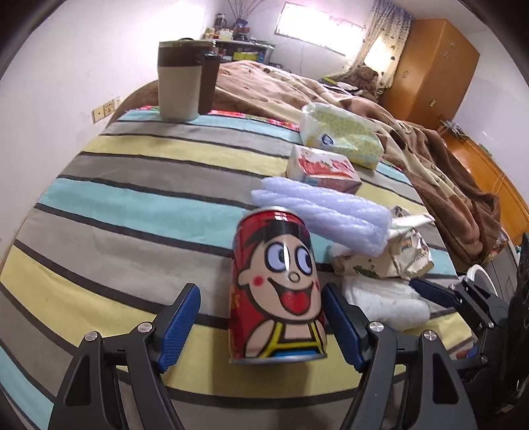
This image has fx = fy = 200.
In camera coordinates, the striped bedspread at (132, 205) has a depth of 15.1 centimetres.
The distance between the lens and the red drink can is 8.8 centimetres.
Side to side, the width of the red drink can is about 4.5 centimetres.
